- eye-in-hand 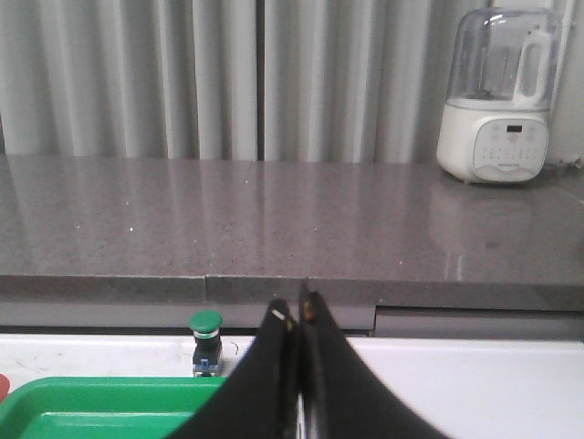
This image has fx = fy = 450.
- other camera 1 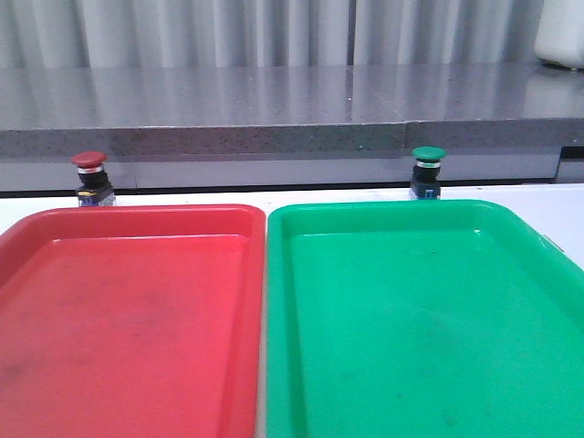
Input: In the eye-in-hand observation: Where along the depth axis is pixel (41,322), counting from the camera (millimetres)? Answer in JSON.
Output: {"value_mm": 621}
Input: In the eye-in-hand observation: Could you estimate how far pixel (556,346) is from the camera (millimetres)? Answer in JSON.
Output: {"value_mm": 611}
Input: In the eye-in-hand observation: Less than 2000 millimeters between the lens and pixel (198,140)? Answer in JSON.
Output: {"value": true}
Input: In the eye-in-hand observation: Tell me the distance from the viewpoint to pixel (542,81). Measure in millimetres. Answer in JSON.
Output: {"value_mm": 906}
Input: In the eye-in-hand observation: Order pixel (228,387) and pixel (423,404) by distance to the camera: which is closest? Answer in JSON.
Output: {"value": "pixel (228,387)"}
